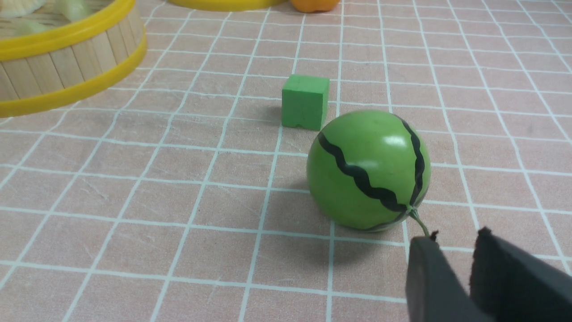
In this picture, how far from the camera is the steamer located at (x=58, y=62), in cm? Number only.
35.9

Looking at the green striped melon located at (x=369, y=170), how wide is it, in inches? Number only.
2.9

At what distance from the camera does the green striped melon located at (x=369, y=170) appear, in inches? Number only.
8.8

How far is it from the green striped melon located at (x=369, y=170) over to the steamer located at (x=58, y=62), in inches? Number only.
11.8

